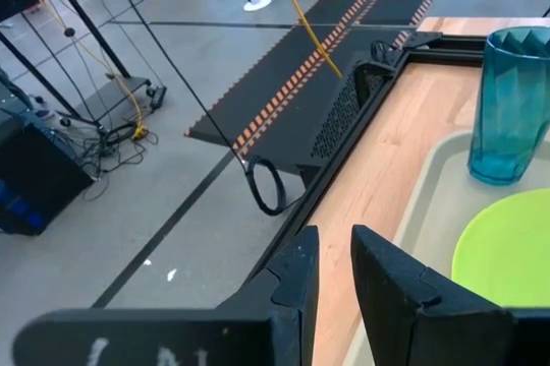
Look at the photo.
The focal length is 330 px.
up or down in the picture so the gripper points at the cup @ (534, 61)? up
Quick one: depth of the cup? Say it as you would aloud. eleven inches
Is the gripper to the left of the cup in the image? yes
